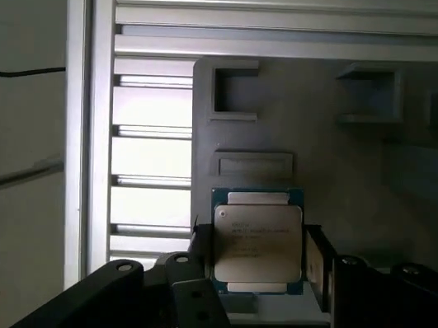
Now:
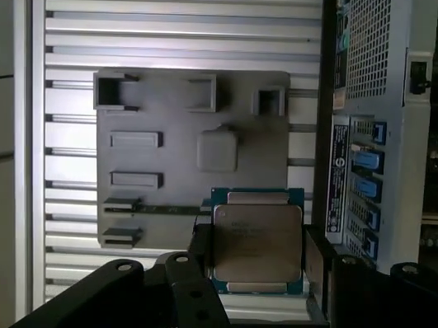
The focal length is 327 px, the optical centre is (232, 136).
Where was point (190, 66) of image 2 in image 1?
[332, 54]
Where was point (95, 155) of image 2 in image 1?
[188, 185]
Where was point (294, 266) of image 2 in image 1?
on the gripper
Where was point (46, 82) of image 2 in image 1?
[114, 77]
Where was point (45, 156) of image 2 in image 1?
[111, 187]
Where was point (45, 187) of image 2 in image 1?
[109, 233]
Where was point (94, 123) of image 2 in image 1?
[186, 138]
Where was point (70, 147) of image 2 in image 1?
[148, 174]
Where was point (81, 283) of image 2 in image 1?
on the gripper
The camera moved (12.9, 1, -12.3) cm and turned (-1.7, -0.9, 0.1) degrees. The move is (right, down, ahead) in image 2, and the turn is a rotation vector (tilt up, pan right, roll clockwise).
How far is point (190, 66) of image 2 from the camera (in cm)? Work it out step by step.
In image 1: (332, 54)
Lens distortion: small
With the camera's turn undone = (332, 54) rotated by (1.7, 0.9, -0.1) degrees = (338, 43)
Disparity in x = 338 - 190 = 148 px
Pixels from centre = 338 - 232 = 106 px
Depth = (focal length · move right - pixels from centre · move ahead) / disparity = (327 · 12.9 - 106 · (-12.3)) / 148 = (4218.3 - (-1303.8)) / 148 = 5522.1 / 148 = 37.3 cm
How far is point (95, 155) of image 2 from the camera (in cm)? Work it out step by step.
In image 1: (188, 185)
Lens distortion: small
With the camera's turn undone = (188, 185) rotated by (1.7, 0.9, -0.1) degrees = (193, 175)
Disparity in x = 193 - 95 = 98 px
Pixels from centre = 193 - 232 = -39 px
Depth = (focal length · move right - pixels from centre · move ahead) / disparity = (327 · 12.9 - (-39) · (-12.3)) / 98 = (4218.3 - 479.7) / 98 = 3738.6 / 98 = 38.1 cm
